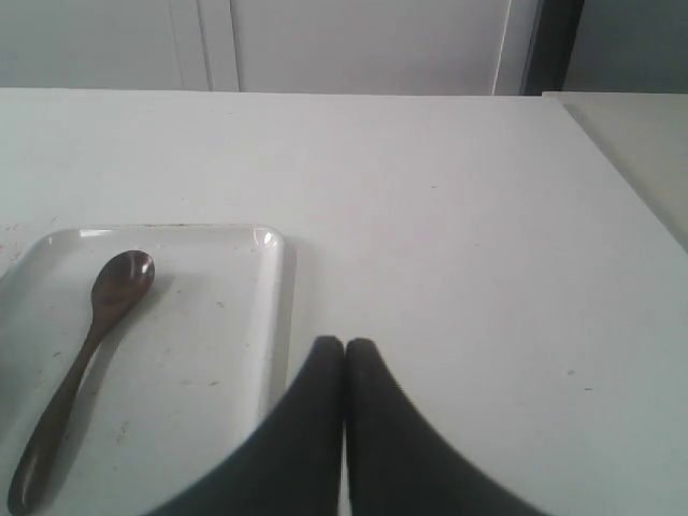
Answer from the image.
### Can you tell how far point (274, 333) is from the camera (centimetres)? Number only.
36.7

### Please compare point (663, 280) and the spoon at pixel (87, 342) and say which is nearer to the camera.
spoon at pixel (87, 342)

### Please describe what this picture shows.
The picture shows a dark brown spoon lying in a shallow white tray on a white surface, with the dark tips of a gripper visible at the bottom edge.

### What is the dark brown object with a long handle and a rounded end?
It is a spoon.

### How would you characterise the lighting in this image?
Soft and fairly even.

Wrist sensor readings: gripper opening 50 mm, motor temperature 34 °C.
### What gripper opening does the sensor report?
50 mm.

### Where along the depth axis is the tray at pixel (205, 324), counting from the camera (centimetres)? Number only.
37.2

